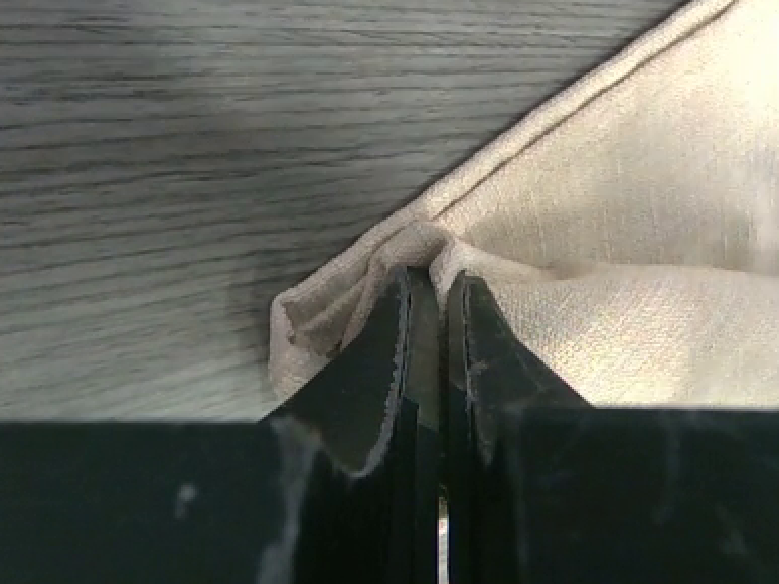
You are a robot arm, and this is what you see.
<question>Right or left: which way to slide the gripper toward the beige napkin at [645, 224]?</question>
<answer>Right.</answer>
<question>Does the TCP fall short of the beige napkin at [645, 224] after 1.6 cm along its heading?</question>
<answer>Yes.</answer>
